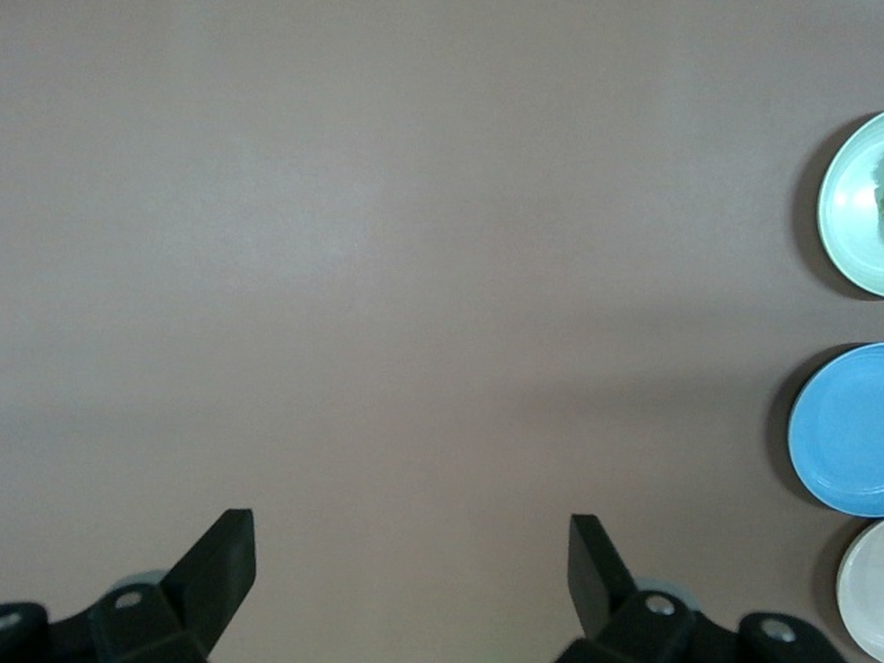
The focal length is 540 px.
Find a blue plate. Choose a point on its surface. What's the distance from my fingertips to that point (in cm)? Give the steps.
Where the fingertips would meet: pixel (412, 539), depth ~ 16.4 cm
Blue plate: pixel (836, 424), depth ~ 58.1 cm
Forward = object depth - fingertip depth = 58.1 - 16.4 = 41.7 cm
Right of the fingertips ~ 43.7 cm
Down from the fingertips ~ 3.3 cm
Distance = sqrt(forward**2 + right**2 + down**2) = sqrt(41.7**2 + 43.7**2 + 3.3**2) = 60.5 cm
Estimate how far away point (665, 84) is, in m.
0.56
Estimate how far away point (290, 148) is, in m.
0.57
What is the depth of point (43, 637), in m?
0.10
